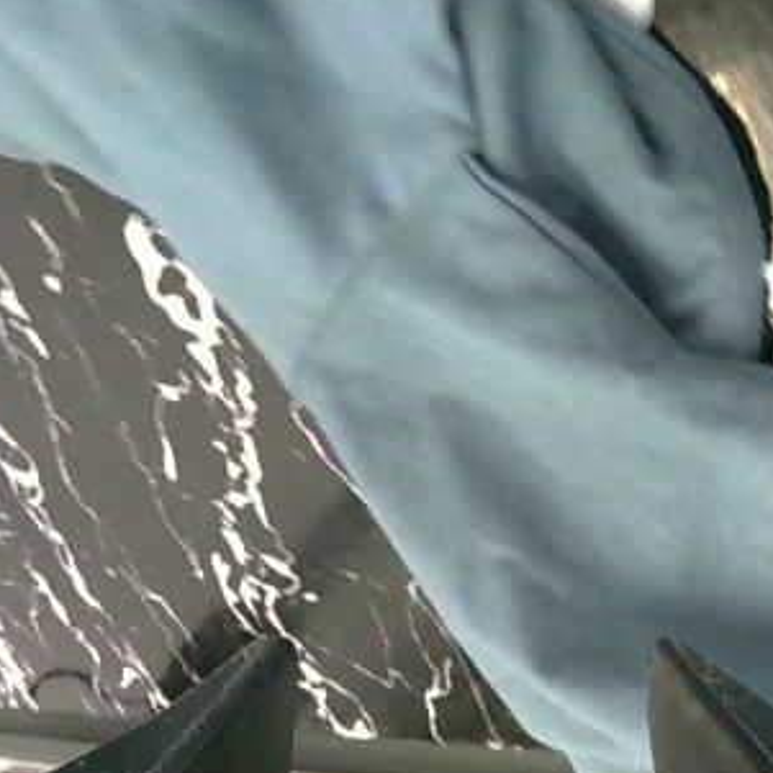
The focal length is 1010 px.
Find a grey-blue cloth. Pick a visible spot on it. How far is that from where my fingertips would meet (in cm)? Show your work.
Where the fingertips would meet: at (468, 666), depth ≈ 14.9 cm
Grey-blue cloth: at (466, 204), depth ≈ 20.9 cm
Ahead = object depth - fingertip depth = 20.9 - 14.9 = 6.0 cm
Right of the fingertips ≈ -0.1 cm
Down from the fingertips ≈ -8.8 cm
Total distance = √(ahead² + right² + down²) = √(6.0² + (-0.1)² + (-8.8)²) = 10.7 cm
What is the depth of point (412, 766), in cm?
38.9
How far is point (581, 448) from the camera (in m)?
0.23
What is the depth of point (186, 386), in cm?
34.0
